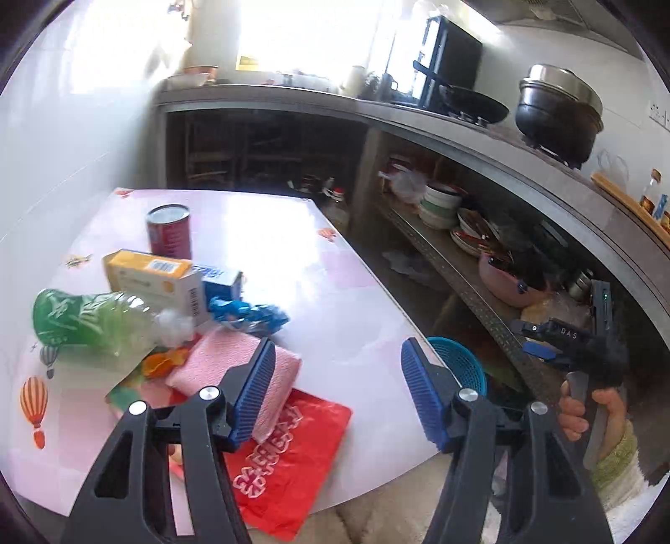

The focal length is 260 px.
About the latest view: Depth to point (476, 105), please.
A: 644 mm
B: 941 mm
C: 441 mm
A
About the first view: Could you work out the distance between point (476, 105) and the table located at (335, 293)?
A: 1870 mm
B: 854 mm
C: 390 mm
B
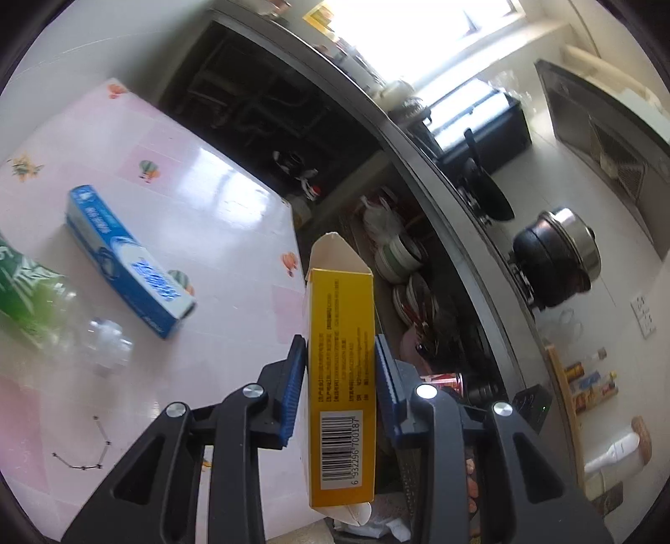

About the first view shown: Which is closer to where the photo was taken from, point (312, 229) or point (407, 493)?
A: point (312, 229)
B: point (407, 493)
B
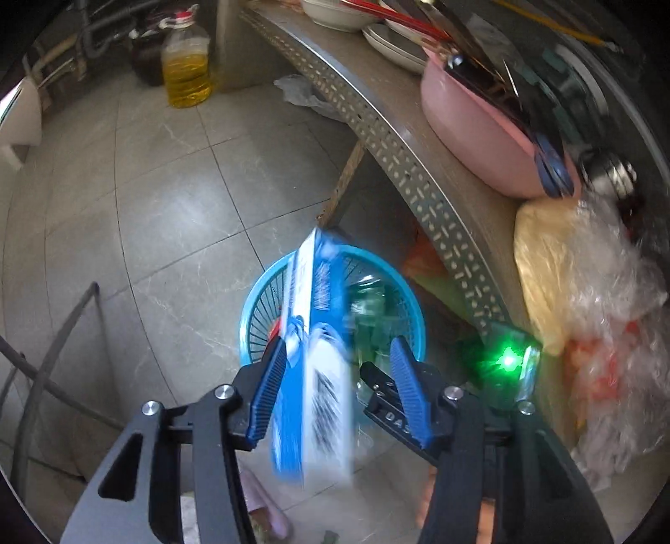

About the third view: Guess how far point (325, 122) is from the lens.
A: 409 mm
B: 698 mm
B
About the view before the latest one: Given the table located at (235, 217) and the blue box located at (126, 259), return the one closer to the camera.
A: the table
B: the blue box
B
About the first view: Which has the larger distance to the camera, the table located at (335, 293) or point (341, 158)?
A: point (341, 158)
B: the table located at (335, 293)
A
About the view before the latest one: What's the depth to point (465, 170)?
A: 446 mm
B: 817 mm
B
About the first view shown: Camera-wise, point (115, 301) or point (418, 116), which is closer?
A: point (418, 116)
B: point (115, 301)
B
